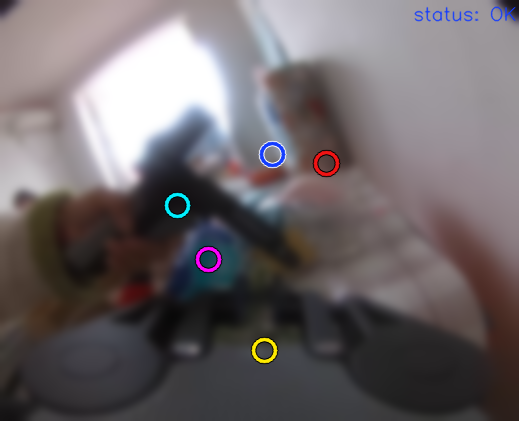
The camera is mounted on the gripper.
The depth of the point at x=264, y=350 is 2.4 inches.
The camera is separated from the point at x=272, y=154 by 100.3 inches.
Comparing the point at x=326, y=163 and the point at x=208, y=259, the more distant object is the point at x=326, y=163.
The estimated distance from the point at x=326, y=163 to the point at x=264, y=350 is 34.2 inches.
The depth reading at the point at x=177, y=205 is 7.5 inches.
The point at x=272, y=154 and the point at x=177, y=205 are 97.1 inches apart.
